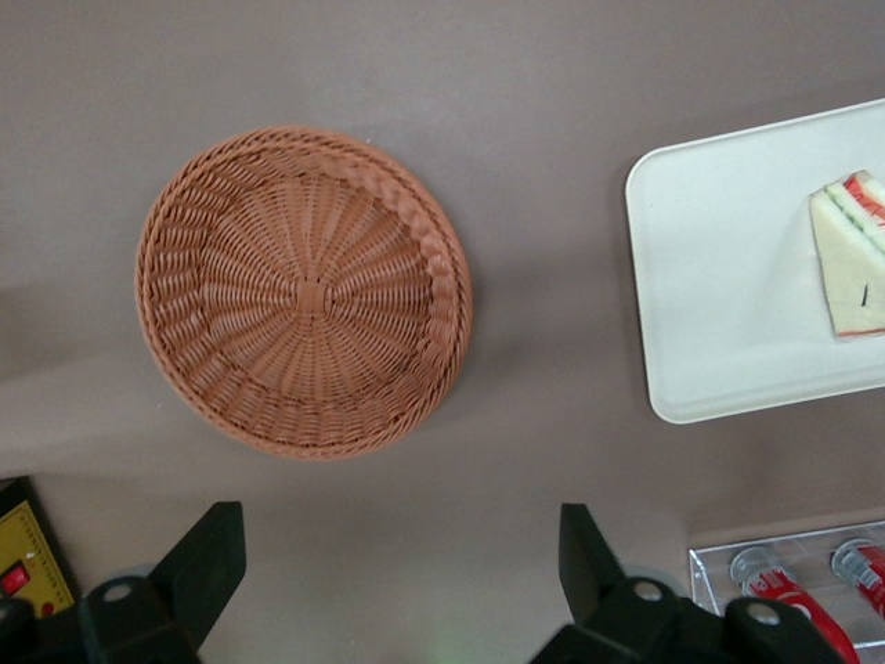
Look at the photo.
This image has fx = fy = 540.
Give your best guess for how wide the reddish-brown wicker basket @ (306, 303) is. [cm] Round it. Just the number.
29
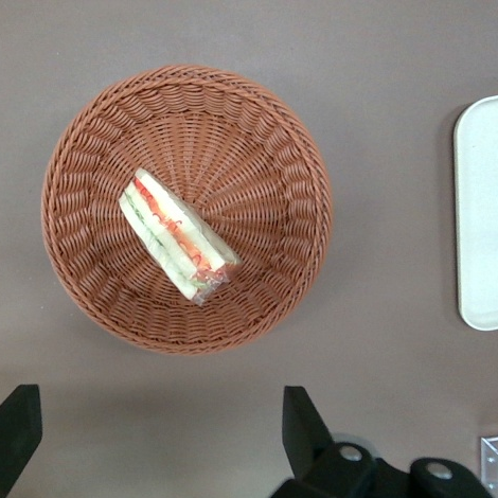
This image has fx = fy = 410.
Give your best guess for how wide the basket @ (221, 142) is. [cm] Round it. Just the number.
29
